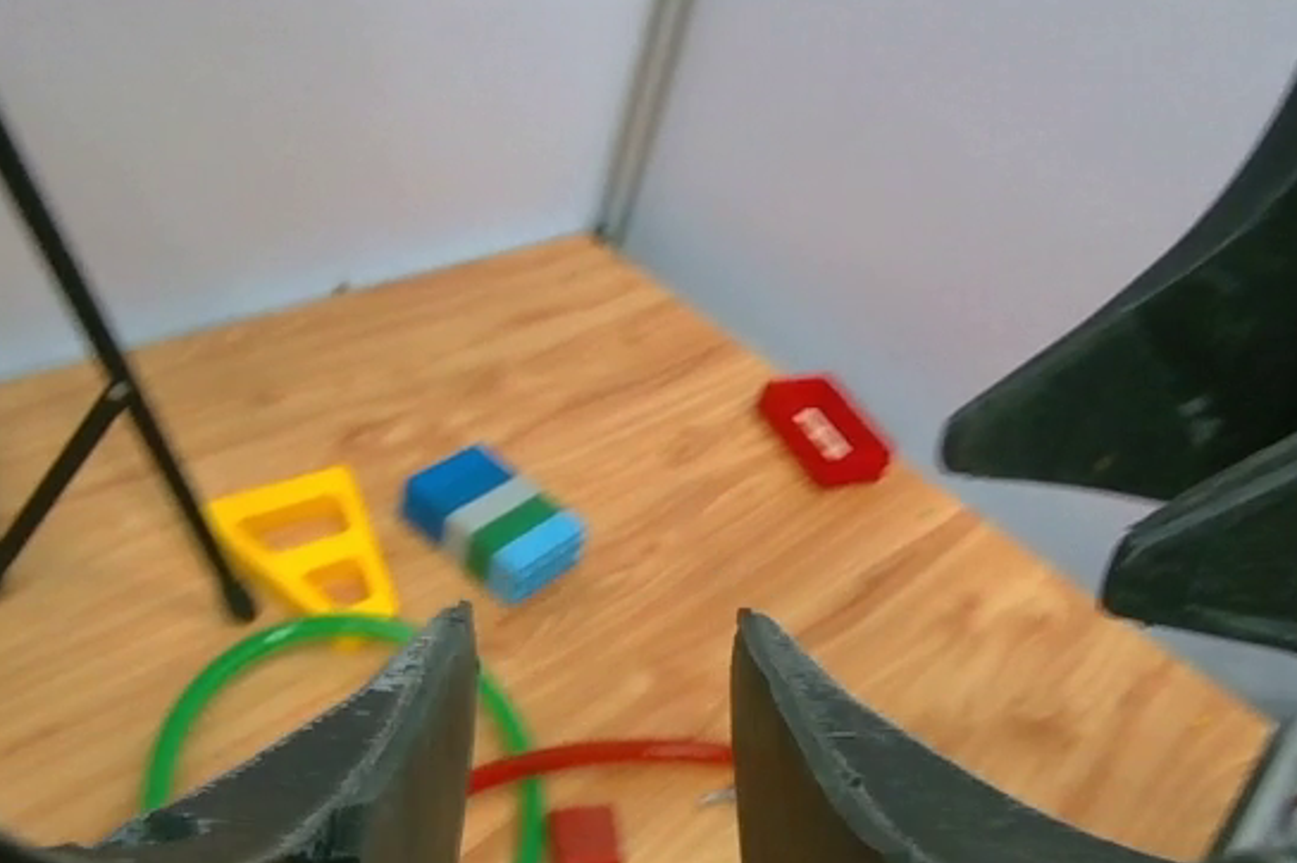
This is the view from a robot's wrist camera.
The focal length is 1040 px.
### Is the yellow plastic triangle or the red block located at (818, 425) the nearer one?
It looks like the yellow plastic triangle is nearer.

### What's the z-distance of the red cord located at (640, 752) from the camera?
It's about 54.8 centimetres away.

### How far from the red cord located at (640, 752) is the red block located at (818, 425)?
Around 35.7 centimetres.

